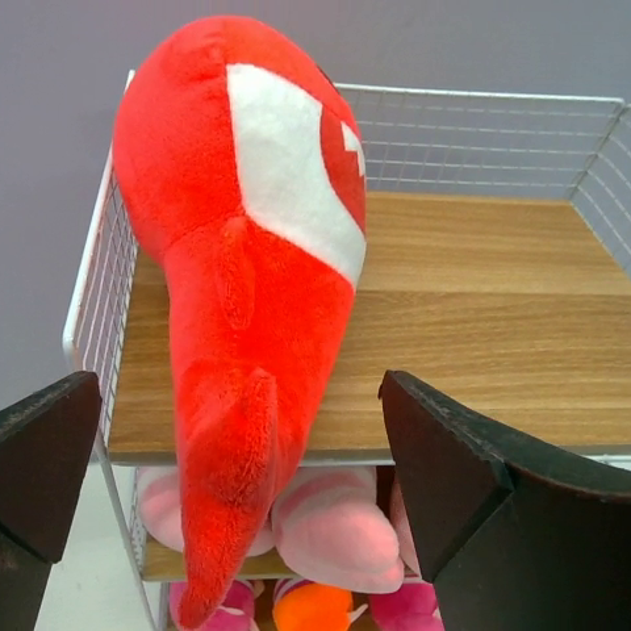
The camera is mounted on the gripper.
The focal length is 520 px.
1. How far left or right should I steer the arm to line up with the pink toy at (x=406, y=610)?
Right by 13.5 centimetres
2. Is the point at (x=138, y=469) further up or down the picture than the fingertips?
Down
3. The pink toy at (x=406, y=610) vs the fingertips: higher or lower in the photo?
Lower
